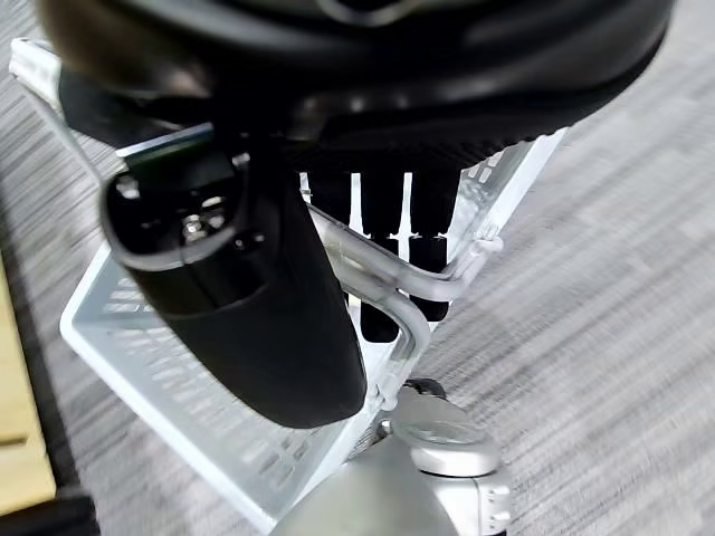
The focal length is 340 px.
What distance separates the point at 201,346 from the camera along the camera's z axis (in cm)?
6.4

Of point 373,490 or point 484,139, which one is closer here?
point 484,139

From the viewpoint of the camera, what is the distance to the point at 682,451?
1.682ft

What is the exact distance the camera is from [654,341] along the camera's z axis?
558 mm

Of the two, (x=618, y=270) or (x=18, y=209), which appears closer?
(x=618, y=270)

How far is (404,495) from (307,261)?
0.547 ft

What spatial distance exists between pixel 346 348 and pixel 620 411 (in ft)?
2.189

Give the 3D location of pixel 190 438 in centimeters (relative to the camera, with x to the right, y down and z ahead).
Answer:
(-12.2, 11.7, 24.7)

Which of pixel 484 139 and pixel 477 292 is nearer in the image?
pixel 484 139

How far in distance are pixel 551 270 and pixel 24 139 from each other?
1558 millimetres

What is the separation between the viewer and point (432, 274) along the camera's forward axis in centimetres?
11.8

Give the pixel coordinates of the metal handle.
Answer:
[385, 271]

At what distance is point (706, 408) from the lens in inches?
20.43

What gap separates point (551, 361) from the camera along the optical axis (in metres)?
0.584

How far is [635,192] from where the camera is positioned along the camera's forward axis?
0.623 metres

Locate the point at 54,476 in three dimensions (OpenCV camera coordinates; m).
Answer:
(-0.645, 0.424, 0.708)

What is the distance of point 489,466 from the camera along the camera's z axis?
0.886 feet

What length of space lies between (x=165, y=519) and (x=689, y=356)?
99.0 centimetres
